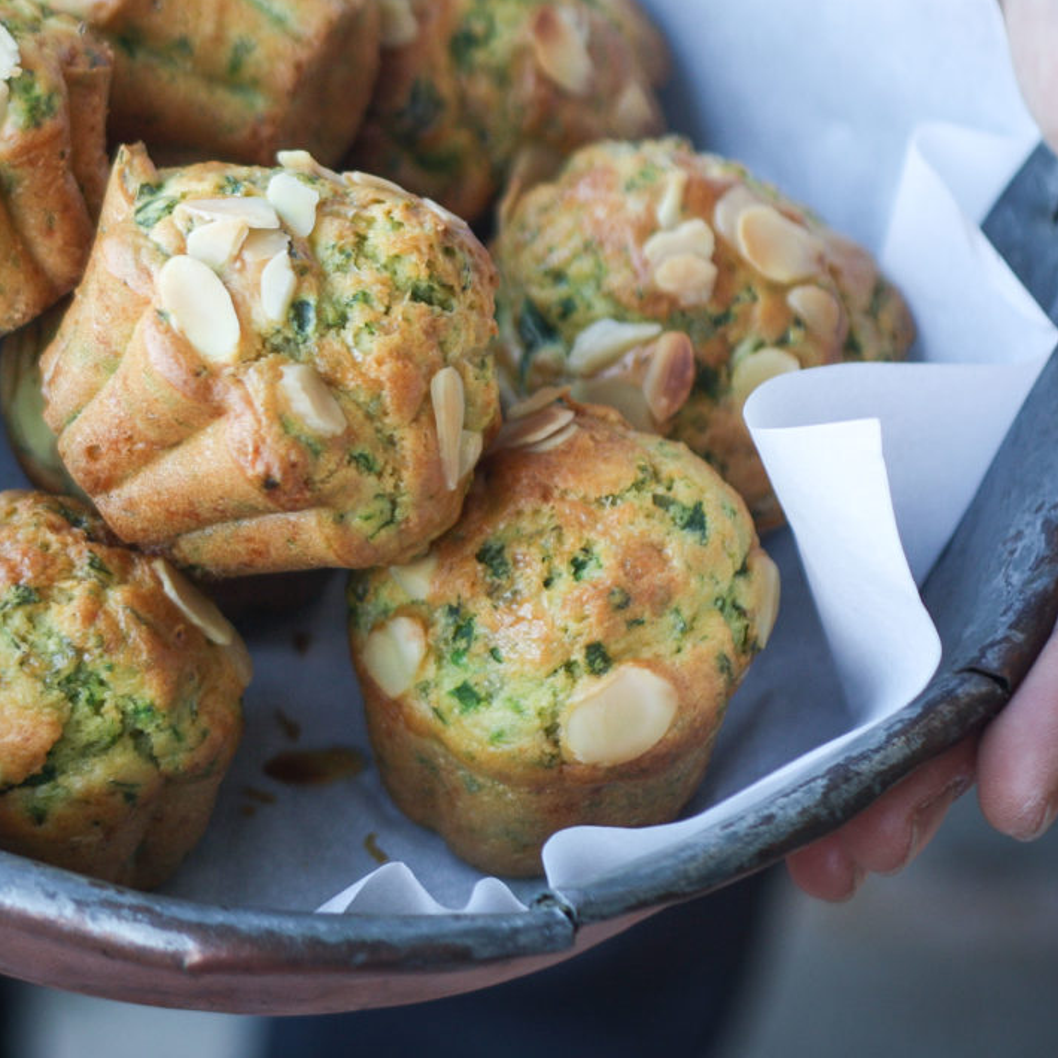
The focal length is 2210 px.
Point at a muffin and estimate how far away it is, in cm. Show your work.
Pixel: (564, 640)
Opposite edges: (435, 829), (689, 450)
Size in pixels = √((689 - 435)² + (829 - 450)²) = 456 px
Physical size ≈ 7.0 cm
Depth = focal length · physical size / size in pixels = 2210 · 7.0 / 456 = 33.9 cm
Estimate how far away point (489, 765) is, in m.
0.335
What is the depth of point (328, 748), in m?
0.375
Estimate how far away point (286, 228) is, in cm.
32.9
